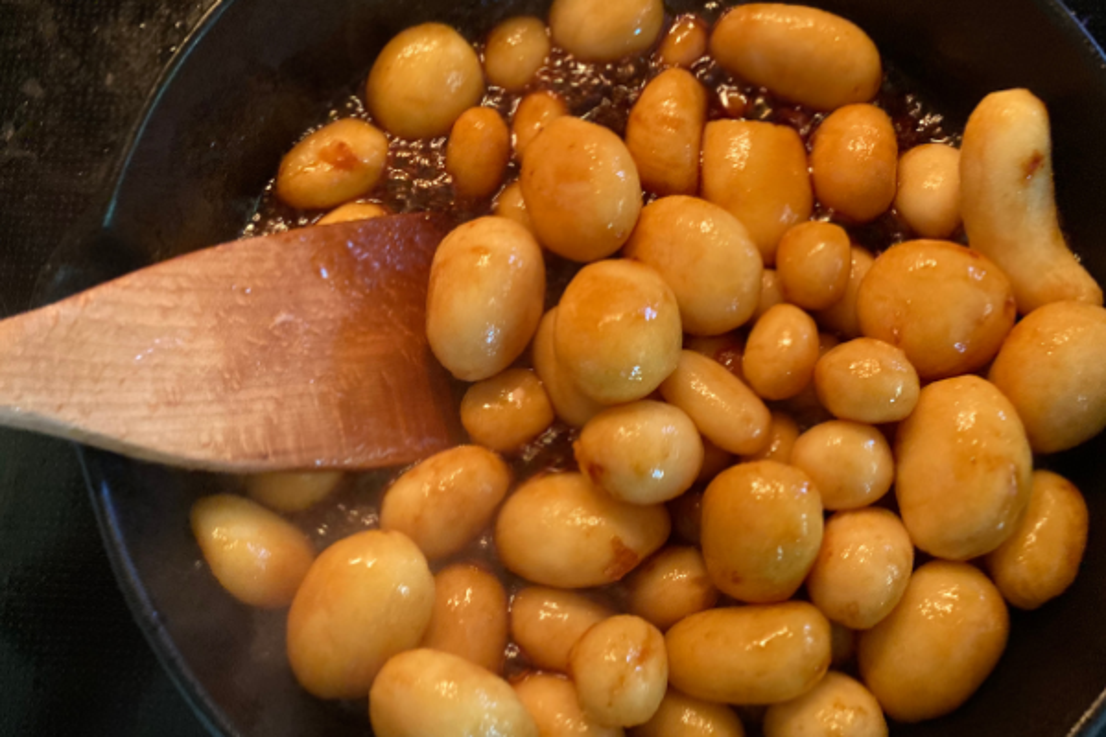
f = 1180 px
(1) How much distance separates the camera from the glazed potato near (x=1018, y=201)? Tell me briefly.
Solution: The camera is 32.2 centimetres from the glazed potato near (x=1018, y=201).
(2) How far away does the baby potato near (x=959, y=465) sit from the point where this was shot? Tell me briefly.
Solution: Roughly 29.9 centimetres.
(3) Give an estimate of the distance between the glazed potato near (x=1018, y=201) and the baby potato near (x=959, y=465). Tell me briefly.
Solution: Around 7.7 centimetres.
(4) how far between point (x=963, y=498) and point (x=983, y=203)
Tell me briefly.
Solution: About 8.5 centimetres.
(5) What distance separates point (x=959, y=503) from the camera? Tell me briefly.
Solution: 29.6 centimetres.
